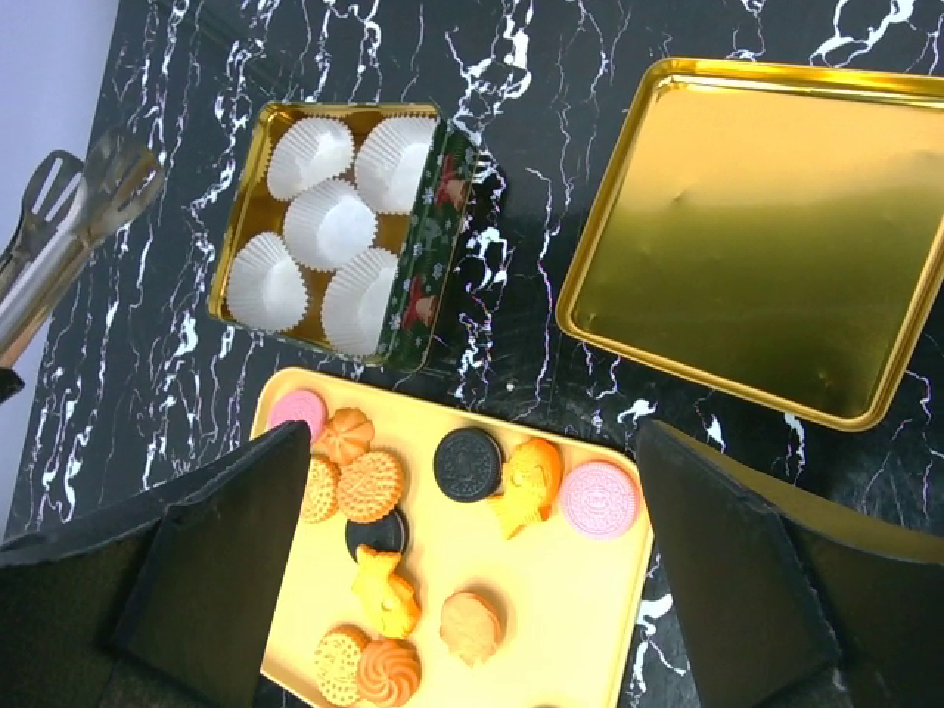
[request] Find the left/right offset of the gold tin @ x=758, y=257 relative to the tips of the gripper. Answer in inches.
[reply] right by 6.1 in
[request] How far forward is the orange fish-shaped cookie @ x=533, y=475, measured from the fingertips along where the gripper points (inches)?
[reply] 3.3 in
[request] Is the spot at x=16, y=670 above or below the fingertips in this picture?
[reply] below
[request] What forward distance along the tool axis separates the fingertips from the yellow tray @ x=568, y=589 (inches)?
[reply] 1.2 in
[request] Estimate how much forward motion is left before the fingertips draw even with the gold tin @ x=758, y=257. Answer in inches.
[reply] 6.3 in
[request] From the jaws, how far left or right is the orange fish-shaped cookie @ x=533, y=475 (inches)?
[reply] right by 1.3 in
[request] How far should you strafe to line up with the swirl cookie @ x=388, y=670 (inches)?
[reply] left by 2.1 in
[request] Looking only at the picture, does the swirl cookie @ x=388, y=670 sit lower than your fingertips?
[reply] yes
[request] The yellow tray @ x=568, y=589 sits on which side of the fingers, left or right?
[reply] right
